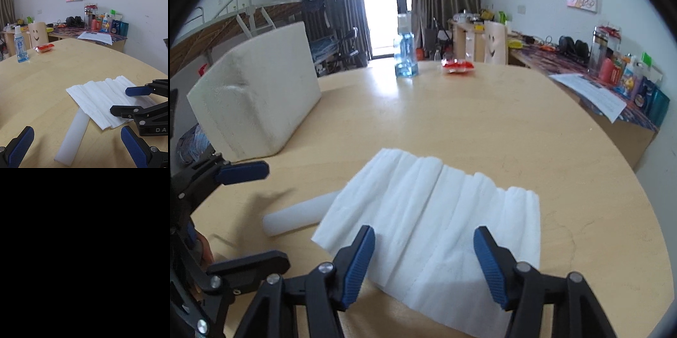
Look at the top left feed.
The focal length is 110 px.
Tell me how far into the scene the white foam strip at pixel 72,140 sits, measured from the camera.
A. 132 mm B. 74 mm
A
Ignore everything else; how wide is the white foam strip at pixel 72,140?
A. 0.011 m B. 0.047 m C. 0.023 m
C
